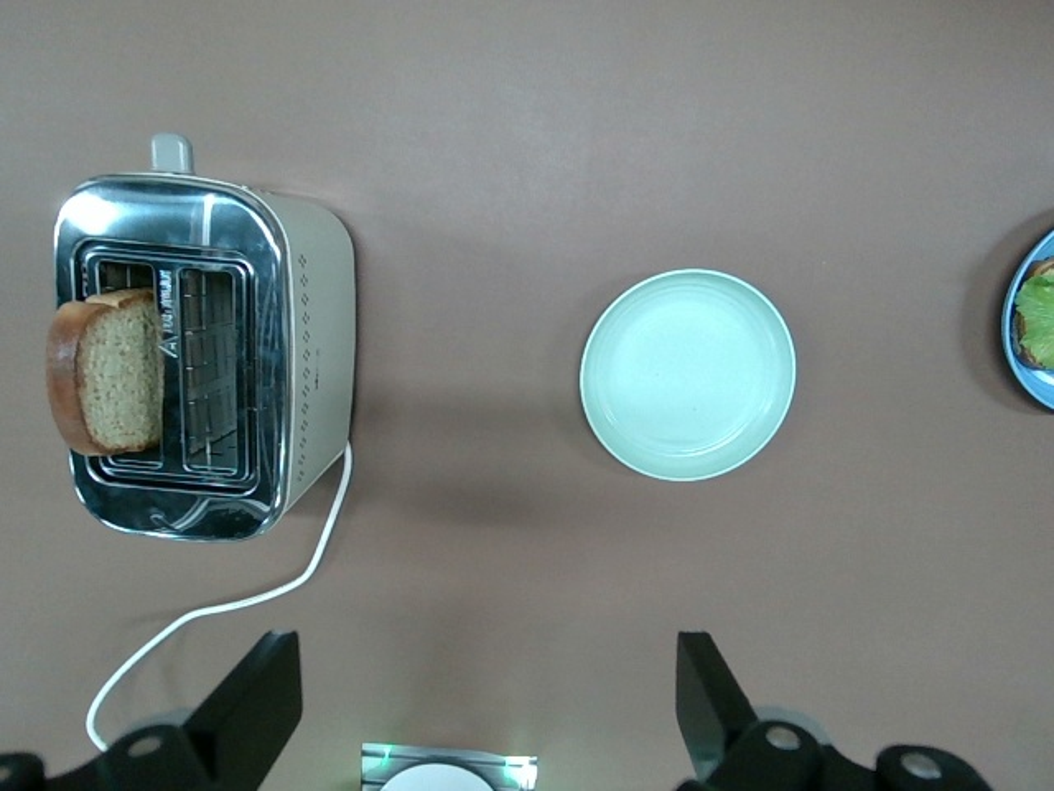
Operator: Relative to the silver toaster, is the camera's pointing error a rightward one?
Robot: Yes
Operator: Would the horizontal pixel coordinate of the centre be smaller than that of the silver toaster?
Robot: No
